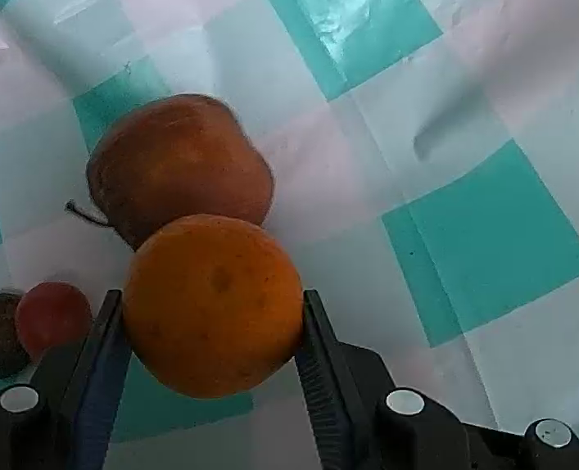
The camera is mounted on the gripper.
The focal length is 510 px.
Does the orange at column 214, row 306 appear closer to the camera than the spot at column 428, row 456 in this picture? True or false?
false

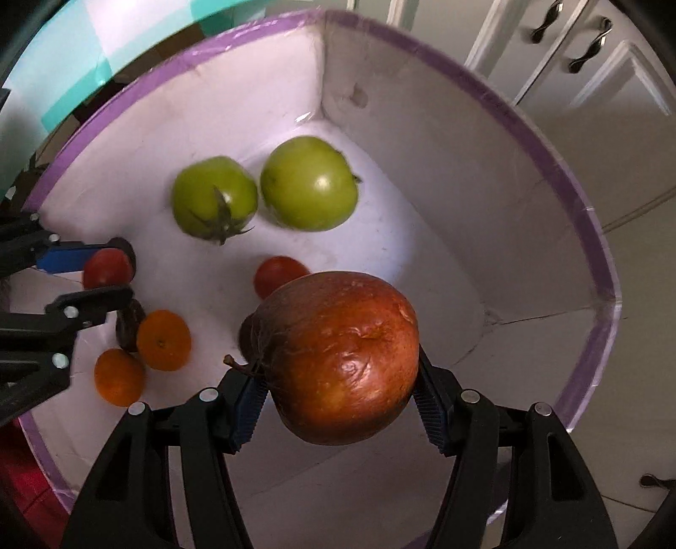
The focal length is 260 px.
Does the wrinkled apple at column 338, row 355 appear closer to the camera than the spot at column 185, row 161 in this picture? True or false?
true

